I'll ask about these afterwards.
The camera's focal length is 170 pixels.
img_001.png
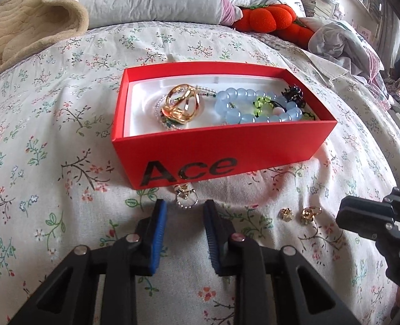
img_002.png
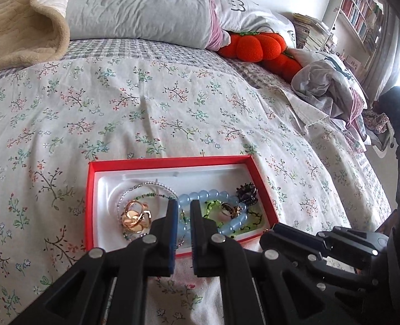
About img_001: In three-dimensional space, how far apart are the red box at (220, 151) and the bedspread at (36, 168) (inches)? Around 6.7 inches.
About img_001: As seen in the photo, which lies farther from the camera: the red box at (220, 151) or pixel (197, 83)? Pixel (197, 83).
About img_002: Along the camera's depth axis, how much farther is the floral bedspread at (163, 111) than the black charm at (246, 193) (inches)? Around 5.2 inches.
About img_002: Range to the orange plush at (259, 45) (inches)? Around 23.9 inches.
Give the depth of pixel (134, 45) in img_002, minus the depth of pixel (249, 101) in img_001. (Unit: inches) 11.8 inches.
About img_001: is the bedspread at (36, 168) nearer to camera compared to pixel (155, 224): No.
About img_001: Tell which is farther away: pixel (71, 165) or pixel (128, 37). Pixel (128, 37).
